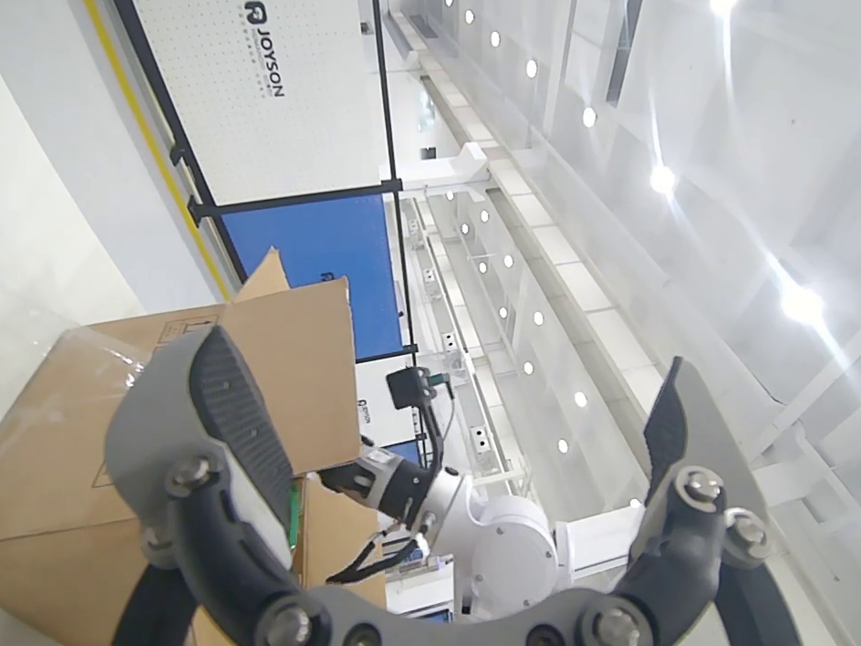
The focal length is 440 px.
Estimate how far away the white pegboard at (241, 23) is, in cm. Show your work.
Real size ≈ 94.4 cm
Opposite edges: (148, 43), (356, 0)
Size in pixels = √((356 − 148)² + (43 − 0)²) = 212 px
Depth = focal length × real size ÷ size in pixels = 440 × 94.4 ÷ 212 = 195.9 cm
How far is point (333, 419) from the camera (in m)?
0.31
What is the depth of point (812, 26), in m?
2.46
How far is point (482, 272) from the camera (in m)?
7.35
